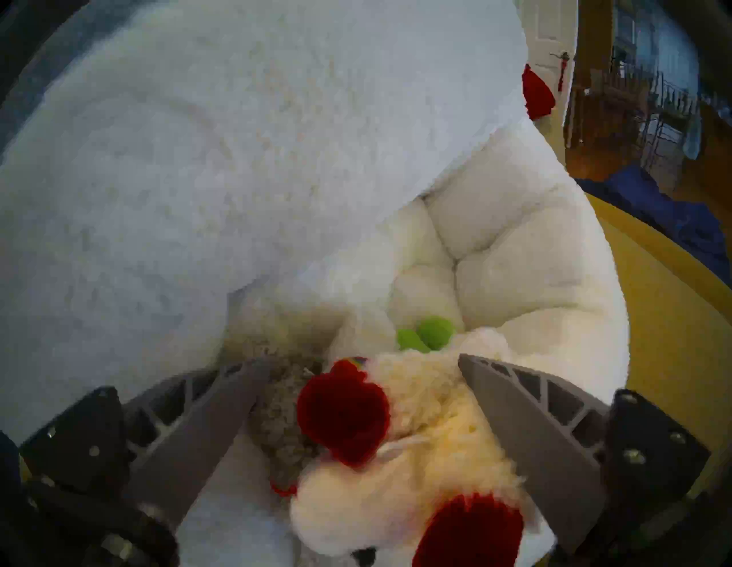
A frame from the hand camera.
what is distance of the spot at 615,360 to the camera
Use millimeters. 178mm
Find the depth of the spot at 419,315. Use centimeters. 26.5cm
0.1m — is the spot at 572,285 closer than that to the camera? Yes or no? No
